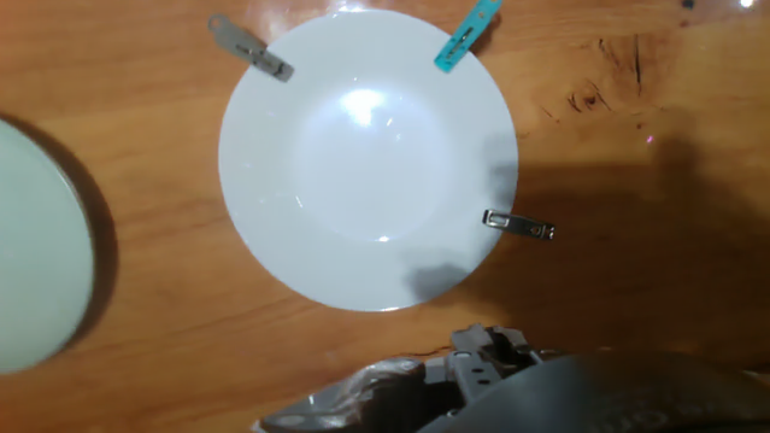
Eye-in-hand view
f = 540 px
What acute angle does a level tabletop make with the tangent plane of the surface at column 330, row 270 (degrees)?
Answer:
31
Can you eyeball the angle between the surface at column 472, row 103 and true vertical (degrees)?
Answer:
58
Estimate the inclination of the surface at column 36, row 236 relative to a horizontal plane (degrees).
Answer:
1
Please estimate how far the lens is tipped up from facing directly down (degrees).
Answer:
12
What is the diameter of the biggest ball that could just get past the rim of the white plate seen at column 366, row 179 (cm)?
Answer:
19
